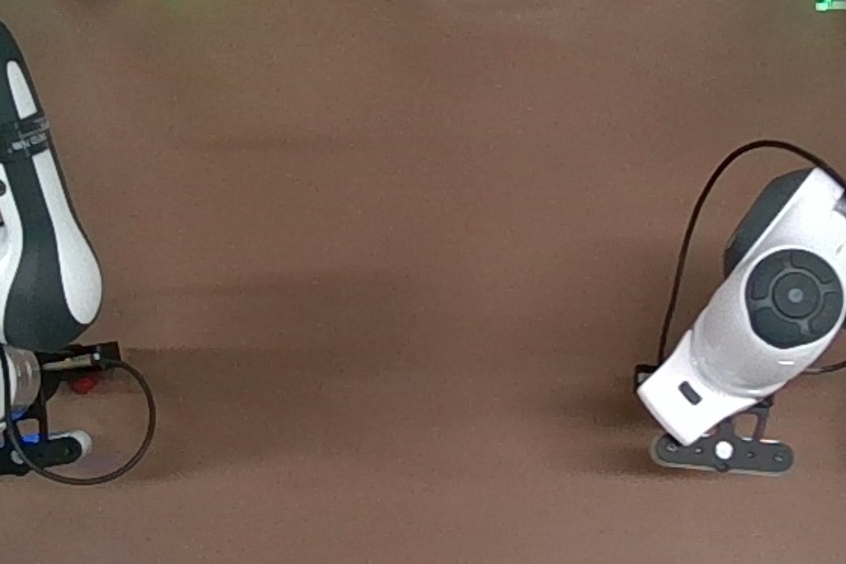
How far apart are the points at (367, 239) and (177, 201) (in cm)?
23.3
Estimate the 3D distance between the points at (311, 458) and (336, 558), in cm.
11.0
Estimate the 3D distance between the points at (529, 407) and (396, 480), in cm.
16.4
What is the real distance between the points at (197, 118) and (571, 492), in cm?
63.2
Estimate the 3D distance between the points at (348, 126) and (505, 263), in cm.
26.1
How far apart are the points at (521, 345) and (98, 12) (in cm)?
68.7
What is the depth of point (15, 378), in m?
0.850
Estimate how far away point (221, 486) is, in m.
1.058
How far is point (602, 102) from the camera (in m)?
1.205
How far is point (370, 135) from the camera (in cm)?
119.1
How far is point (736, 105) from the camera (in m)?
1.199
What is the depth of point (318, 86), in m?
1.211
